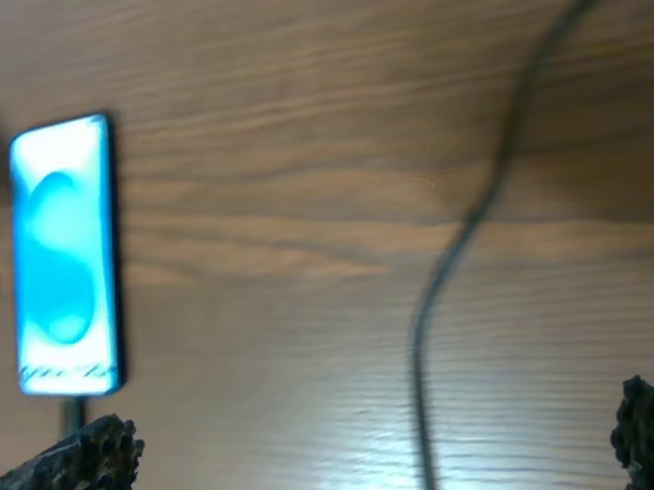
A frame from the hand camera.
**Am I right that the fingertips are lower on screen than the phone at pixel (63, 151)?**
Yes.

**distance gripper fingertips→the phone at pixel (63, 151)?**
Something like 26.6 cm.

